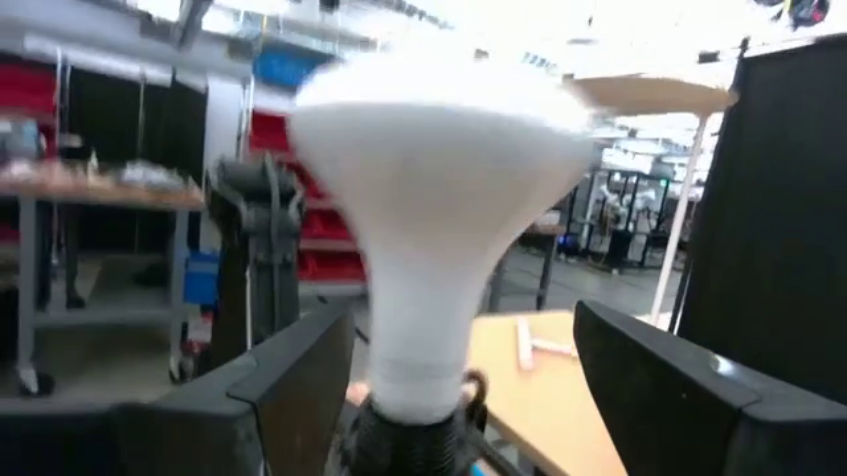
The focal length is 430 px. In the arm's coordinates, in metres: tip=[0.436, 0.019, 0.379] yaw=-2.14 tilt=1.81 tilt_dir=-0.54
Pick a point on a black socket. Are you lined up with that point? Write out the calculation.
Black socket: pixel (402, 443)
Going straight down, the gripper lands at: (466, 311)
Error right in the image ≈ -0.013 m
Error up in the image ≈ 0.012 m (as if seen from straight overhead; perspective puts the point's pixel below the landing spot)
Image right, in the arm's axes = (cos(yaw), sin(yaw)) = (cos(-2.14), sin(-2.14)) = (-0.539, -0.842)
Image up, in the arm's axes = (-sin(yaw), cos(yaw)) = (0.842, -0.539)
Move = error right · image right + error up · image up = -0.013 · (-0.539, -0.842) + 0.012 · (0.842, -0.539) = (0.017, 0.004) m
Goal = tip + move = (0.436, 0.019) + (0.017, 0.004) = (0.453, 0.023) m
Distance to move = √(0.017² + 0.004²) = 0.017 m
Lined up (within 0.02 m)? 0.017 < 0.02, so yes
